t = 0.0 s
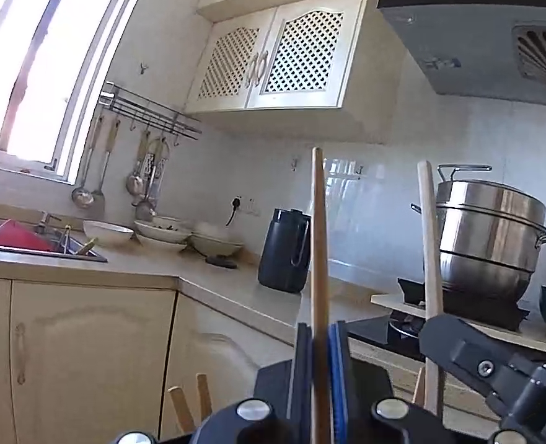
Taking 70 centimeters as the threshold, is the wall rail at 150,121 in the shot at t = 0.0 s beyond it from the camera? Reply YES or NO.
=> YES
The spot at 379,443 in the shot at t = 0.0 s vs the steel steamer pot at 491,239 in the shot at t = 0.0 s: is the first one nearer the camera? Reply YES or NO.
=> YES
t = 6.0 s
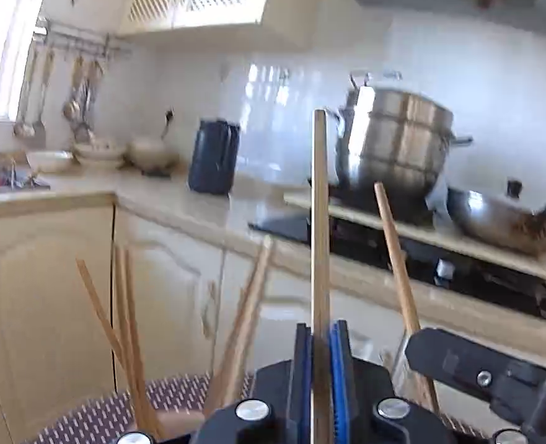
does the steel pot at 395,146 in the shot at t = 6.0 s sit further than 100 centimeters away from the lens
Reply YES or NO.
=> NO
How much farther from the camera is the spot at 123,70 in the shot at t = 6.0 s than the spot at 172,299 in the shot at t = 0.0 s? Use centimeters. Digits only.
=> 53.6
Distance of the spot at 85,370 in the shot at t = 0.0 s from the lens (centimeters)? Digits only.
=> 74.4
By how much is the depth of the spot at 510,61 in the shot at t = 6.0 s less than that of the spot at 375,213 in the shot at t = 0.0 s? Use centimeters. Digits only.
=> 32.2
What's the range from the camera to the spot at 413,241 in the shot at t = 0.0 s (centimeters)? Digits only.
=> 114.5
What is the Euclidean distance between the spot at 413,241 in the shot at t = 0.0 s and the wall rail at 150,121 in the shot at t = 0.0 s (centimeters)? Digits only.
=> 104.2
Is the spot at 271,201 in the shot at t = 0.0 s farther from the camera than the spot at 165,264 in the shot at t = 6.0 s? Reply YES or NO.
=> YES
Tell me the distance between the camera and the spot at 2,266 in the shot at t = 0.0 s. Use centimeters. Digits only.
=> 58.9
